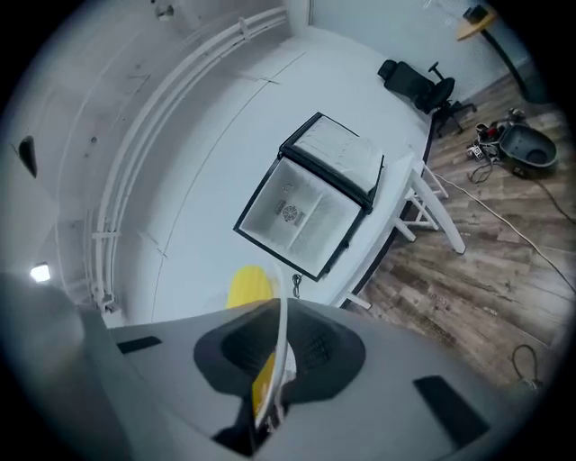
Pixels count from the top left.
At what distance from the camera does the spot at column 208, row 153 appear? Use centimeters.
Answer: 124.2 cm
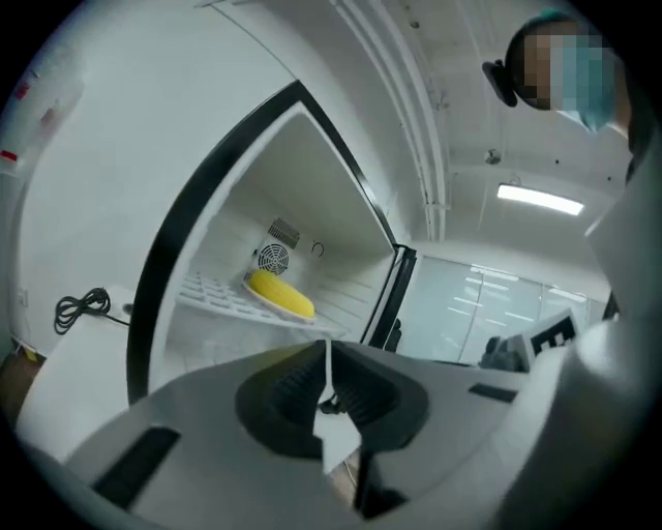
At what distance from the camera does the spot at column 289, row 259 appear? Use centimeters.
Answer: 40.5 cm
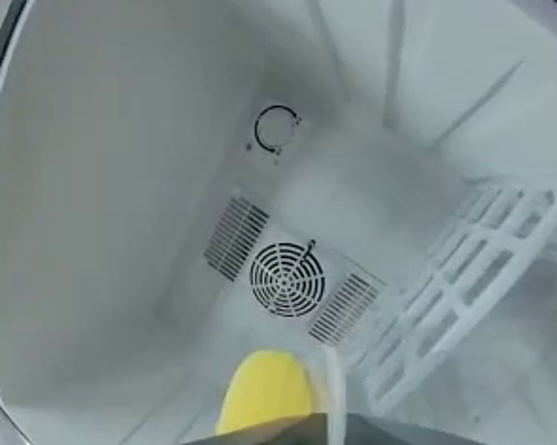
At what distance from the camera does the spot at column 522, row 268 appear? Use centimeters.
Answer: 7.9 cm
